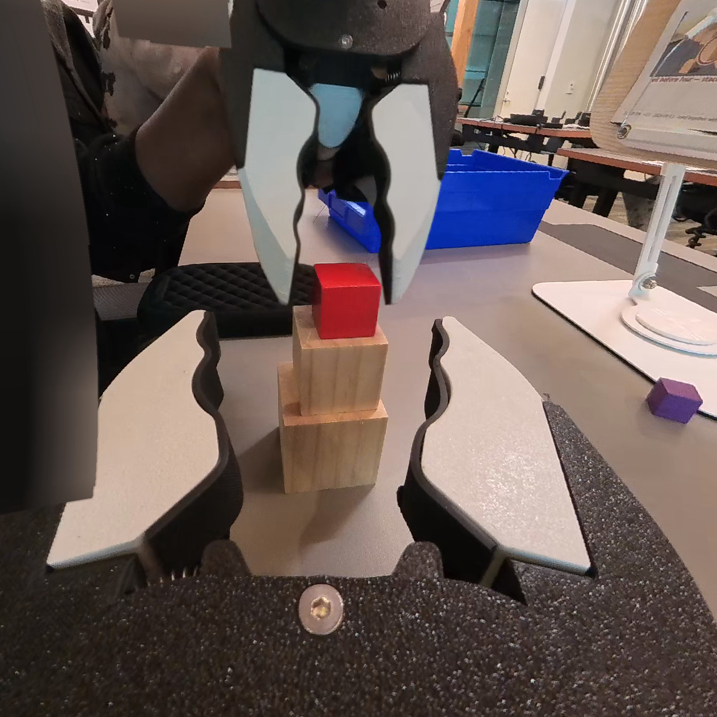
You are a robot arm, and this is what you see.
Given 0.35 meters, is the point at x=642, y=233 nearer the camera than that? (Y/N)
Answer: N
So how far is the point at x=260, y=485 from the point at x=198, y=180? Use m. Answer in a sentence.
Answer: Taking depth into account, the point at x=260, y=485 and the point at x=198, y=180 are 0.224 meters apart.
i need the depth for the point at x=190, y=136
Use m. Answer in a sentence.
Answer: The point at x=190, y=136 lies at roughly 0.248 meters from the camera.
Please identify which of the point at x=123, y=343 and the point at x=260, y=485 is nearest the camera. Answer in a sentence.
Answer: Of the point at x=123, y=343 and the point at x=260, y=485, nearest the camera position is the point at x=260, y=485.
